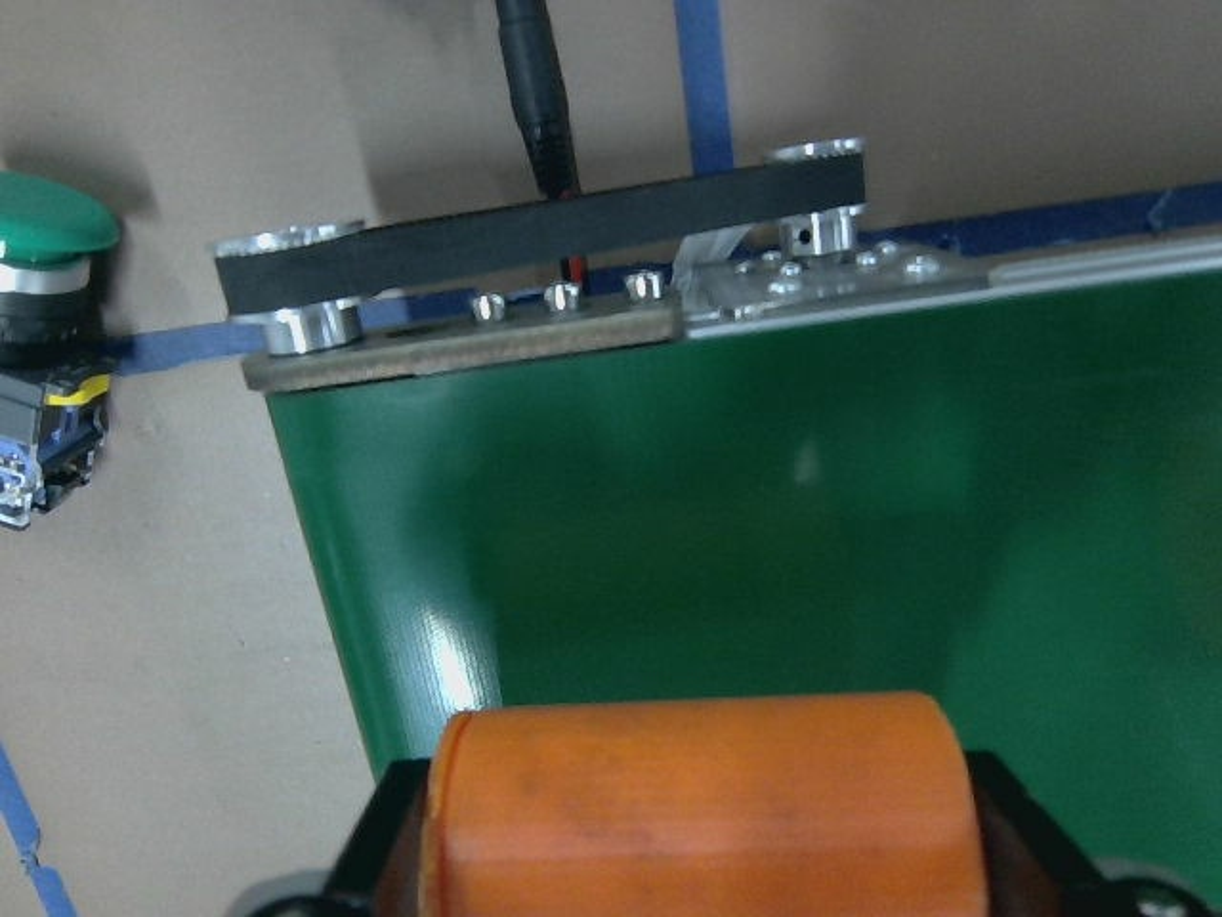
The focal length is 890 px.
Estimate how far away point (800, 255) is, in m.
0.178
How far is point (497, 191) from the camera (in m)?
0.214
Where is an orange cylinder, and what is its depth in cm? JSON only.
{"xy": [770, 807], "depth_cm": 12.7}
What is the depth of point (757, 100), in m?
0.207
